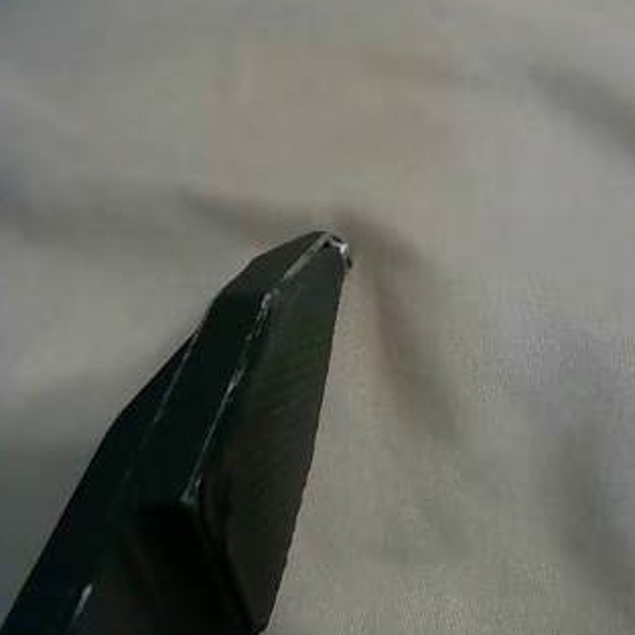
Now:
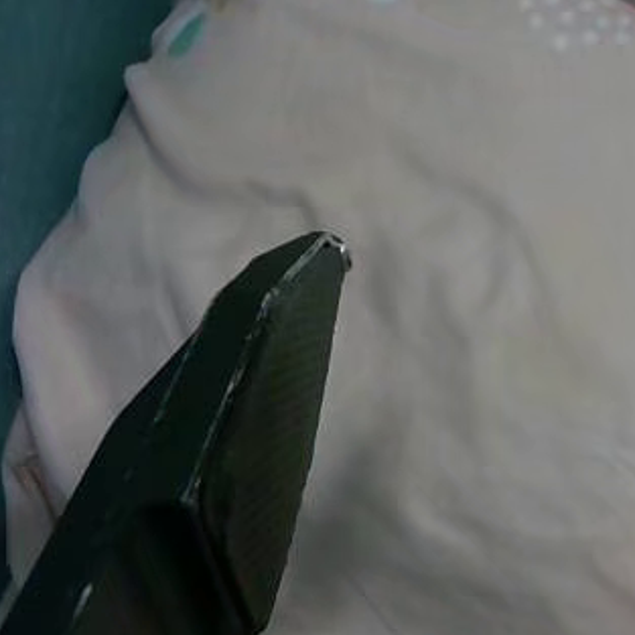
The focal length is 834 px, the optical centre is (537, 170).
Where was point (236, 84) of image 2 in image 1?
out of view
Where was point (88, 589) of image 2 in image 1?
on the gripper
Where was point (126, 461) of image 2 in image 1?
on the gripper
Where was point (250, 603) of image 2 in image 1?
on the gripper
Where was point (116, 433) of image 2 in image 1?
on the gripper
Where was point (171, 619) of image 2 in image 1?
on the gripper
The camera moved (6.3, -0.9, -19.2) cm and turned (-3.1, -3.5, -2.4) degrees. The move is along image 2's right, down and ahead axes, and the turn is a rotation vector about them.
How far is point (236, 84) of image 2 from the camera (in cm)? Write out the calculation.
In image 1: out of view, so can't triangulate
Estimated depth ≈ 34.0 cm
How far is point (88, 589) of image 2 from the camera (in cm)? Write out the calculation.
In image 1: it moves with the camera, so can't triangulate
Estimated depth ≈ 6.0 cm
